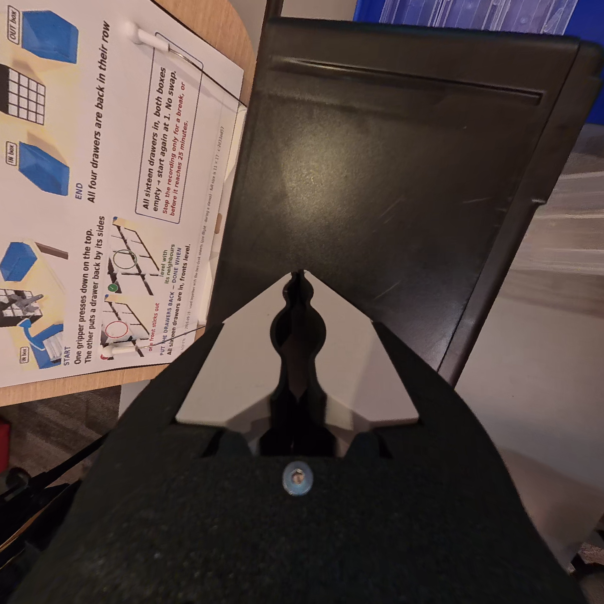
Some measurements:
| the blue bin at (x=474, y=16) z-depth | 28 cm |
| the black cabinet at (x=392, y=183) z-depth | 13 cm |
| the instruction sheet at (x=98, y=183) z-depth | 18 cm |
